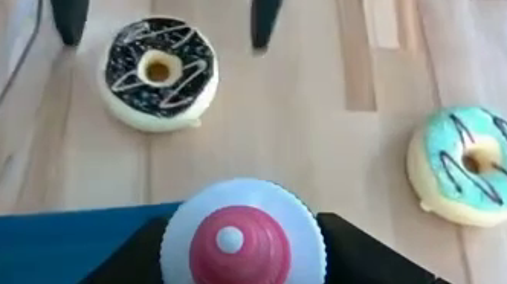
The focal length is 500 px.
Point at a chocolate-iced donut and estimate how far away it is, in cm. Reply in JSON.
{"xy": [159, 75], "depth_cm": 33.3}
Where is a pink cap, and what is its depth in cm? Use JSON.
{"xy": [237, 248], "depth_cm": 7.4}
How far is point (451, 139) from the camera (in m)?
0.325
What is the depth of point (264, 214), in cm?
7.9
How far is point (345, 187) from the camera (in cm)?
34.1
